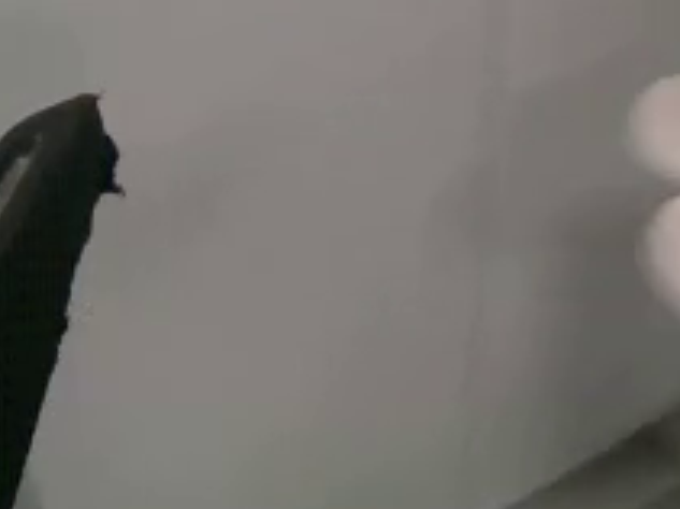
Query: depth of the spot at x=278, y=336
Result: 14.7 inches
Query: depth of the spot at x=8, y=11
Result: 9.8 inches
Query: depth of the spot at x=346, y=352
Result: 15.7 inches
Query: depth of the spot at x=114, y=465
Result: 14.3 inches
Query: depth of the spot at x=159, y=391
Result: 13.9 inches
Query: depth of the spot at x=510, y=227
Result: 16.0 inches
